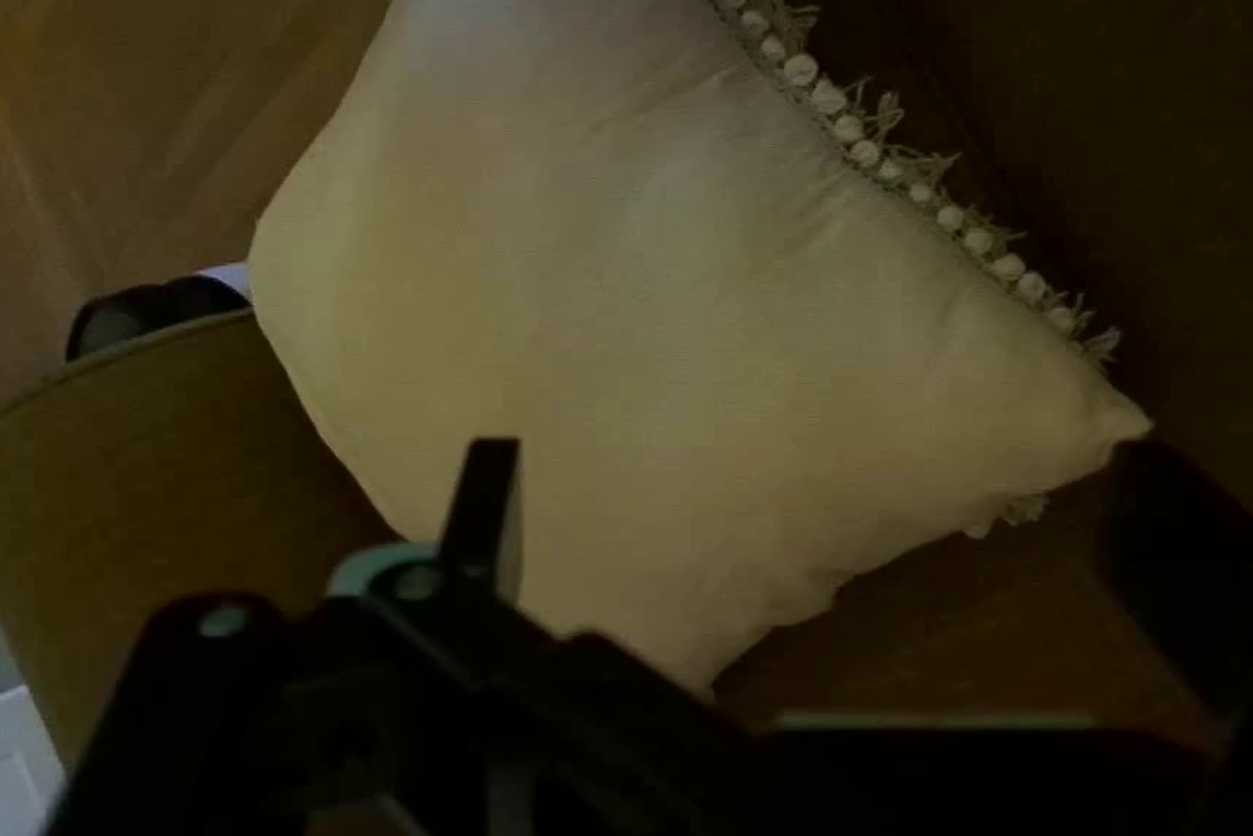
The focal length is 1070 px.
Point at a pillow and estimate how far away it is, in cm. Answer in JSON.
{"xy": [657, 263], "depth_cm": 52.2}
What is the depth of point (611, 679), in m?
0.093
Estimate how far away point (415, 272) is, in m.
0.605
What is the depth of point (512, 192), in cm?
55.1
